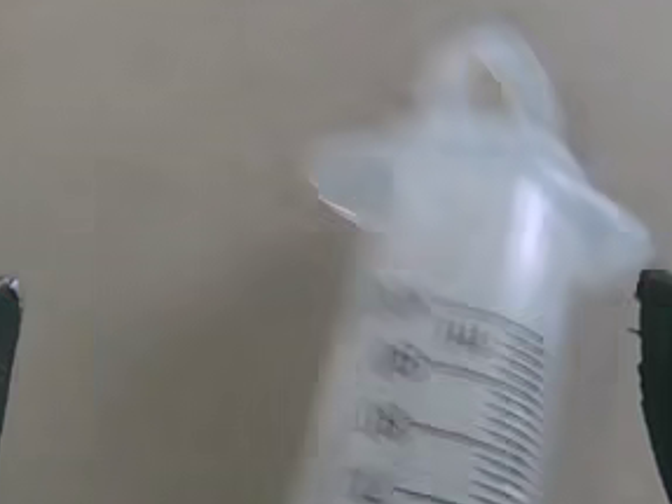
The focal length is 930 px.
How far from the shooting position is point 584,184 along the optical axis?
0.17 metres

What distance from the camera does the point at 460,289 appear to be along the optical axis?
0.455 ft

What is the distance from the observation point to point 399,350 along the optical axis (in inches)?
5.32

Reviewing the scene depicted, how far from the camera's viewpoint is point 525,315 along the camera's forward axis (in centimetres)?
13.9

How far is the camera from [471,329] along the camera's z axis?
0.14 metres

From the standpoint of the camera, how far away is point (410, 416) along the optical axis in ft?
0.43

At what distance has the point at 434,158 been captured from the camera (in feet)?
0.49

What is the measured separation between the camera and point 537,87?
175 mm
